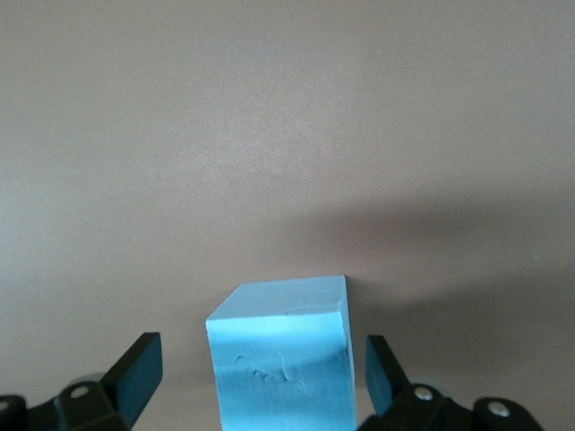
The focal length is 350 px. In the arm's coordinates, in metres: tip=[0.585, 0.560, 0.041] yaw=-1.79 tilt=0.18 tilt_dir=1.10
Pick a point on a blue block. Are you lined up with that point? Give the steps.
Blue block: at (280, 337)
Where the gripper would land: (266, 343)
Offset right in the picture ≈ 0.011 m
Offset up in the picture ≈ 0.014 m
Picture right, in the arm's axes = (cos(yaw), sin(yaw)) = (cos(-1.79), sin(-1.79)) = (-0.217, -0.976)
Picture up, in the arm's axes = (-sin(yaw), cos(yaw)) = (0.976, -0.217)
Move = offset right × picture right + offset up × picture up = 0.011 × (-0.217, -0.976) + 0.014 × (0.976, -0.217) = (0.011, -0.014) m
Goal = tip + move = (0.585, 0.560) + (0.011, -0.014) = (0.596, 0.546) m
Distance to move = √(0.011² + (-0.014)²) = 0.018 m
Lined up (within 0.02 m)? 0.018 < 0.02, so yes
